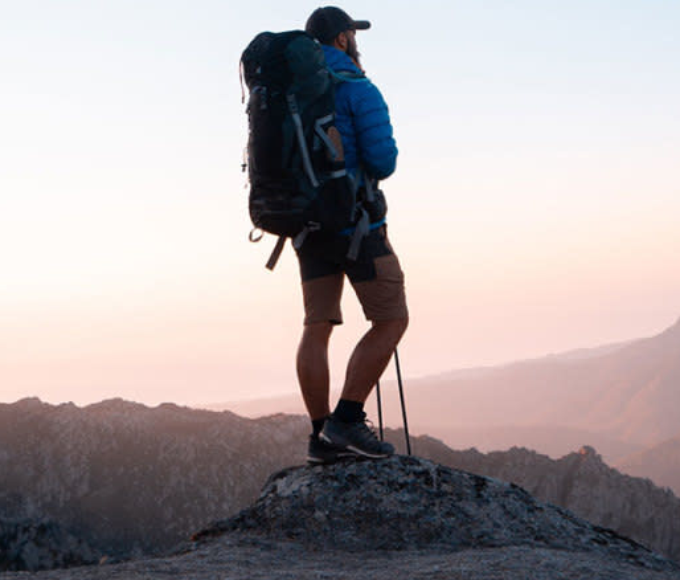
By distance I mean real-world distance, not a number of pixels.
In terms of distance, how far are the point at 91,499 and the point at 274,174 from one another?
56.3 meters

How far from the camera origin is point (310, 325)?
7.29 meters

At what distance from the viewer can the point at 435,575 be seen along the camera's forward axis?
5465 millimetres

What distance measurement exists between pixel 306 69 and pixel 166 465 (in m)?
57.2

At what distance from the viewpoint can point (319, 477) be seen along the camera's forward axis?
7.76 metres

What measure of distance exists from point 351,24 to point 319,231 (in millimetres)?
1915

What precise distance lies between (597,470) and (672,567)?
72614 millimetres

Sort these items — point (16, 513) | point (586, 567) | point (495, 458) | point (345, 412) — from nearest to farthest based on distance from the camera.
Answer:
1. point (586, 567)
2. point (345, 412)
3. point (16, 513)
4. point (495, 458)

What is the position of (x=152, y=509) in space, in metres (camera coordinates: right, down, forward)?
(-12.33, 14.24, 58.04)

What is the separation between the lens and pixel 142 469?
198 ft

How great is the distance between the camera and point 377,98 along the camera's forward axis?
6.81 m

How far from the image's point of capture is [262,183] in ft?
21.9

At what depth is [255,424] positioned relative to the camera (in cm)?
6557

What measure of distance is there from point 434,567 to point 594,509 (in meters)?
72.8

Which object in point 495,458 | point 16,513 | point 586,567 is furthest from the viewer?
point 495,458

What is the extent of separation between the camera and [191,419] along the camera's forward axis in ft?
215

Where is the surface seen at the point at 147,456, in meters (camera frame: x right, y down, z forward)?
(-13.52, 11.49, 61.48)

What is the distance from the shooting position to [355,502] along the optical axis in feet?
24.3

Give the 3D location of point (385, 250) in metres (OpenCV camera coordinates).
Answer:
(0.38, -0.33, 7.05)

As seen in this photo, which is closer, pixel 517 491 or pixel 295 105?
pixel 295 105

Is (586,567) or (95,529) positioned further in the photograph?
(95,529)

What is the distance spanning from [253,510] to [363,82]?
3.82 m

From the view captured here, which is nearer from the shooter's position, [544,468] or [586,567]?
[586,567]
